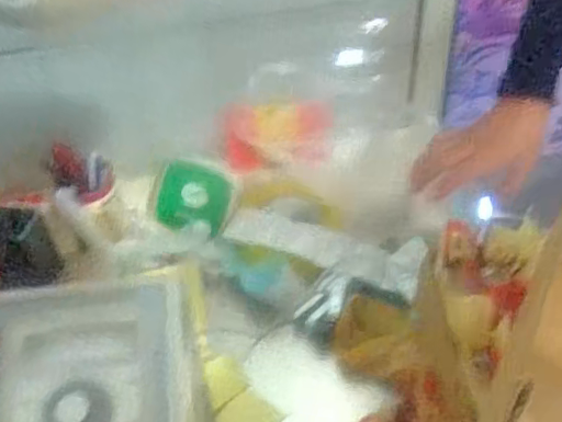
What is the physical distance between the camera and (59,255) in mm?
721

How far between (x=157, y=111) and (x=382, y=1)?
310 millimetres

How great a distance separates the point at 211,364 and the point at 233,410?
0.188 feet

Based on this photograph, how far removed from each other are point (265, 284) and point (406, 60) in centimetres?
33.1

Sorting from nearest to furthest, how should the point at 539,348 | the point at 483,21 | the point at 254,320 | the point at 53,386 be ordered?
1. the point at 53,386
2. the point at 539,348
3. the point at 254,320
4. the point at 483,21

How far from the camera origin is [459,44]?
3.228 feet

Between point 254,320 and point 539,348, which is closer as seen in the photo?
point 539,348

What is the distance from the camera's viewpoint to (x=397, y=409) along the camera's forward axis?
0.543 meters

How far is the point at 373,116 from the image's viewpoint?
804mm

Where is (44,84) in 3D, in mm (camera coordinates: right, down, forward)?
(-284, -152, 770)

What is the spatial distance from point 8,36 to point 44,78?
0.063 metres

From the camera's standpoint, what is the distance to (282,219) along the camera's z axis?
830 mm

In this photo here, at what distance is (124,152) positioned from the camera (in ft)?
2.750

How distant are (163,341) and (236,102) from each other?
529 mm

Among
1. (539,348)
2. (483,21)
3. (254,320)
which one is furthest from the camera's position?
(483,21)

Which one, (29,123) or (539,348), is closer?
(539,348)

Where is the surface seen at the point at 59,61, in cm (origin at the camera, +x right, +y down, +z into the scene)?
(-26.3, -17.8, 76.3)

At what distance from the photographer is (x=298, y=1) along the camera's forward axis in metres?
0.763

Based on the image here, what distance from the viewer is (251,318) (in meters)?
0.766

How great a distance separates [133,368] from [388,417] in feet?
0.947

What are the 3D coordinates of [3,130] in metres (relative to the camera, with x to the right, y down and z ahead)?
(-0.341, -0.099, 0.789)

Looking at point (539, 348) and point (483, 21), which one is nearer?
point (539, 348)

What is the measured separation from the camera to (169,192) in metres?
0.826
